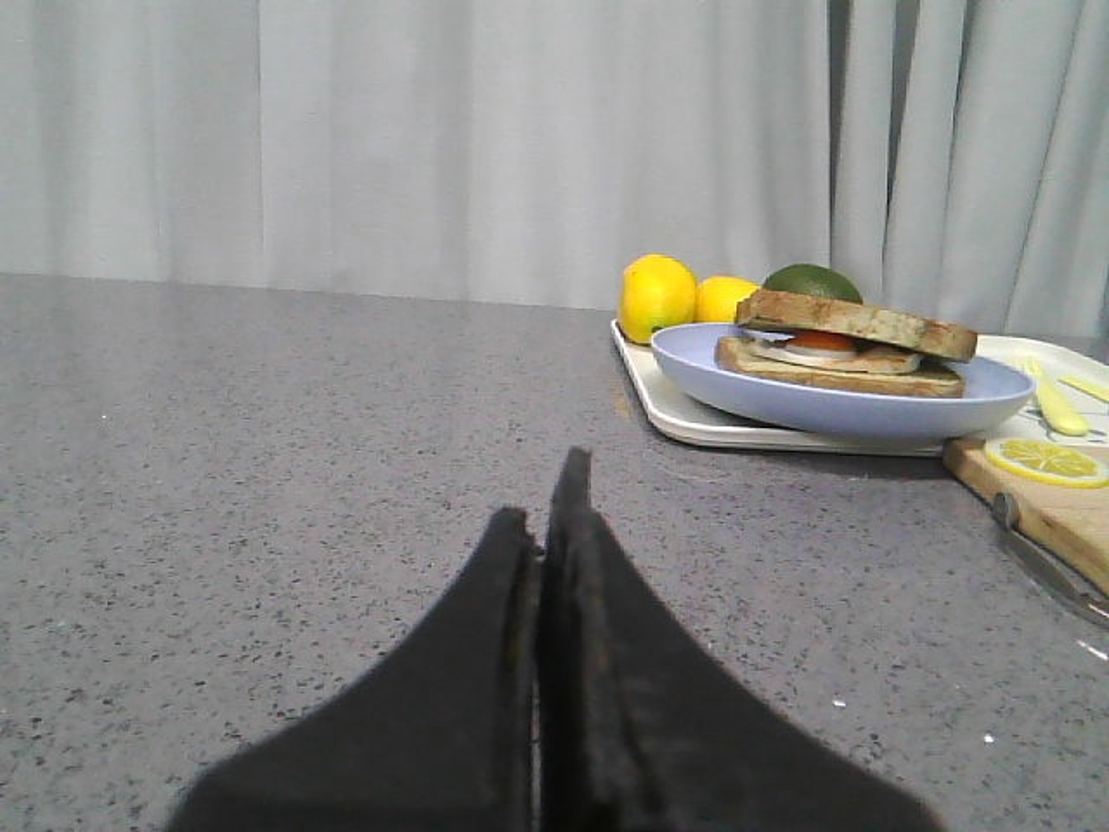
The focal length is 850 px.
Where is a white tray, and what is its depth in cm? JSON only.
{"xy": [687, 420], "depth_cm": 50.4}
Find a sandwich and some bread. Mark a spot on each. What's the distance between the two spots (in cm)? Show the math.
Sandwich: pixel (803, 338), depth ≈ 52.9 cm
Bread: pixel (768, 311), depth ≈ 51.0 cm
Gap in the image plane ≈ 3.1 cm
Depth gap = 52.9 - 51.0 = 1.9 cm
Straight-line distance = sqrt(gap in the image plane^2 + depth gap^2) = sqrt(3.1^2 + 1.9^2) = 3.6 cm
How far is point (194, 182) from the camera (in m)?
0.732
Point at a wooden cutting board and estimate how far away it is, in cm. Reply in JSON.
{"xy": [1064, 519], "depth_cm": 37.1}
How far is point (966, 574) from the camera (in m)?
0.350
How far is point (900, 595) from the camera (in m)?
0.329
